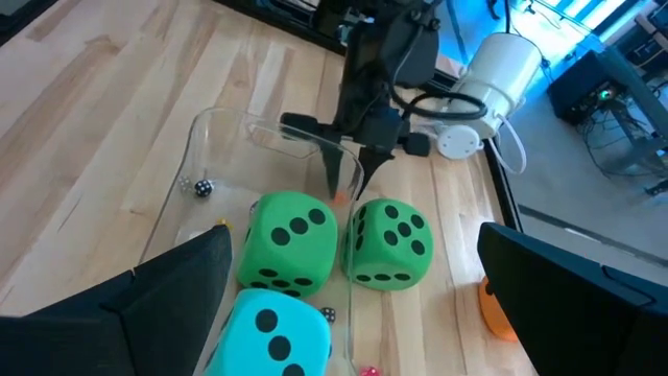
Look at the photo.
Find which of the spot at 520,259 and the spot at 565,158 lies farther from the camera.

Probably the spot at 565,158.

Tell me if the spot at 29,272 is beyond 60 centimeters from the camera.

no

How far away from the viewer does the spot at 471,65 sit?

About 57.4 centimeters.

What's the camera's distance to the spot at 651,24?

Maybe 285.3 centimeters.

